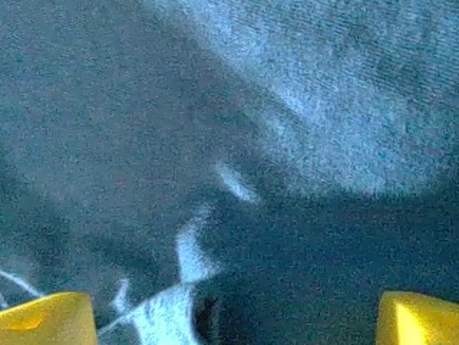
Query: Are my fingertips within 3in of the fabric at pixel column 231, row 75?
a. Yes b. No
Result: a. Yes
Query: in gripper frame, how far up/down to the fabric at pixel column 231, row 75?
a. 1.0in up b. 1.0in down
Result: a. 1.0in up
